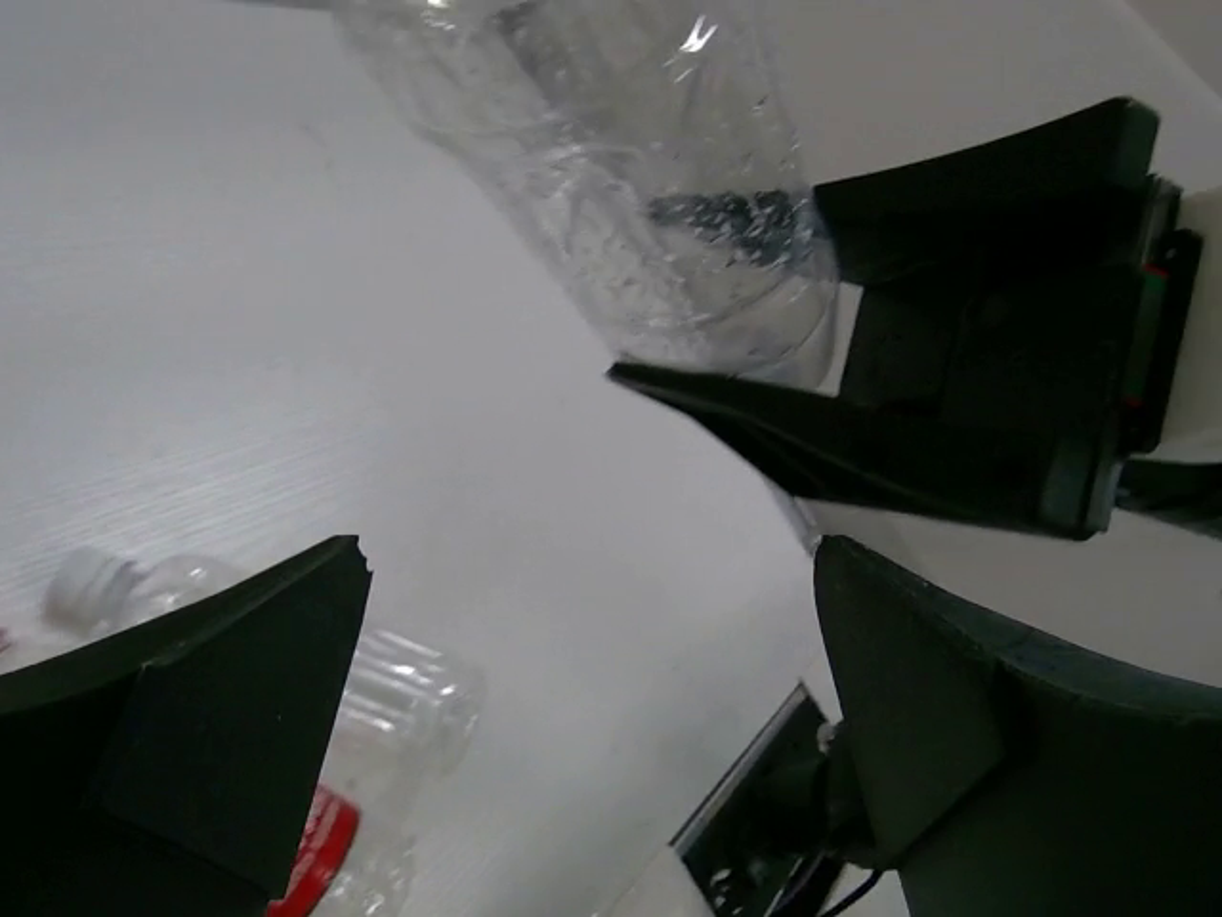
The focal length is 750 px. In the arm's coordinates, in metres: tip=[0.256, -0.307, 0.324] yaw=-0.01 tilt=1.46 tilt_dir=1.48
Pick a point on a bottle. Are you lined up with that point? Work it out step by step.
Bottle: at (413, 698)
Going straight down, the gripper lands at: (232, 768)
Gap right in the picture ≈ 0.089 m
Gap up in the picture ≈ 0.048 m
Picture right, in the arm's axes = (cos(yaw), sin(yaw)) = (cos(-0.01), sin(-0.01)) = (1.000, -0.010)
Picture up, in the arm's axes = (-sin(yaw), cos(yaw)) = (0.010, 1.000)
Move = gap right × picture right + gap up × picture up = 0.089 × (1.000, -0.010) + 0.048 × (0.010, 1.000) = (0.089, 0.047) m
Target = tip + move = (0.256, -0.307) + (0.089, 0.047) = (0.345, -0.260) m
Length of the move = √(0.089² + 0.047²) = 0.101 m
Lined up (within 0.02 m)? 0.101 ≥ 0.02, so no
